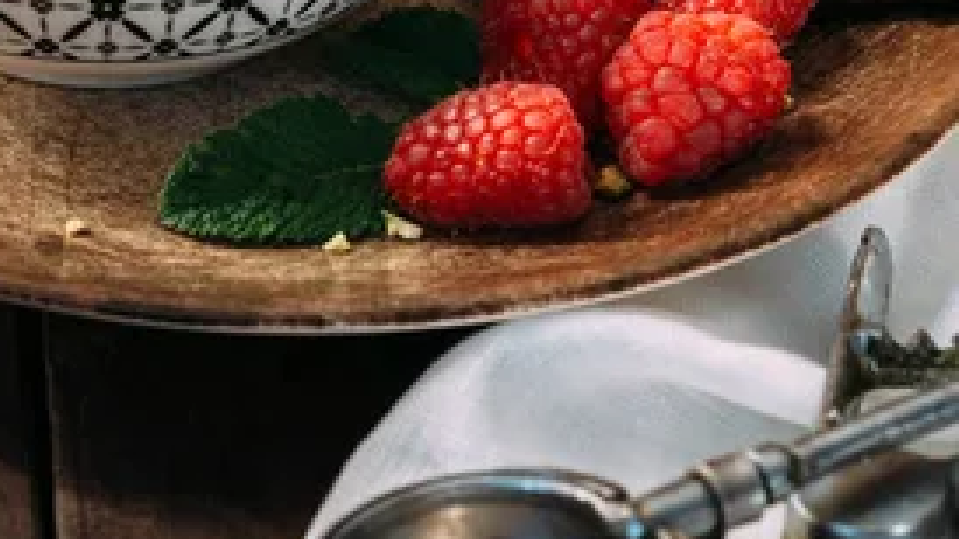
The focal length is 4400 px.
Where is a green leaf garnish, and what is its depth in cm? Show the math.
Position in the image: (281, 176)
Edges: (162, 201), (386, 155)
Apparent size = √((386 - 162)² + (201 - 155)²) = 229 px
Physical size ≈ 3.2 cm
Distance = focal length × physical size / apparent size = 4400 × 3.2 / 229 = 61.5 cm
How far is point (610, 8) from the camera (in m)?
0.635
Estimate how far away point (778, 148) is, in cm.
62.9
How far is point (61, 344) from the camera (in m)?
0.613
